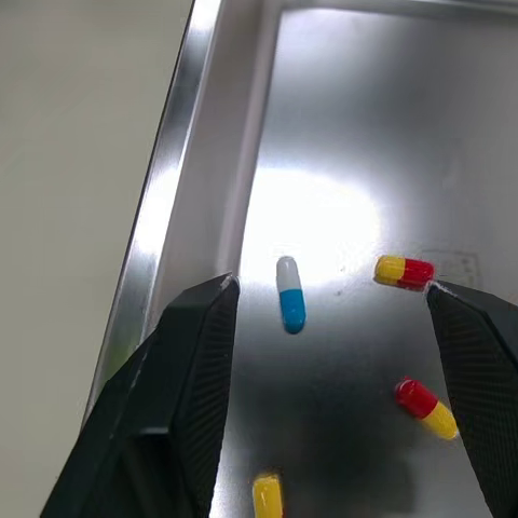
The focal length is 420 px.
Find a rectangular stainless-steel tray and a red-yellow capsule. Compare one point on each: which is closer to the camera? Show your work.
Rectangular stainless-steel tray: at (463, 161), depth ≈ 16.2 cm
Red-yellow capsule: at (403, 272), depth ≈ 14.2 cm
Comparison: 14.2 < 16.2
Closer to the camera: red-yellow capsule
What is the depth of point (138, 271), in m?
0.12
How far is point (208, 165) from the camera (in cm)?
14.1
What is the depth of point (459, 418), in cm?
8.5
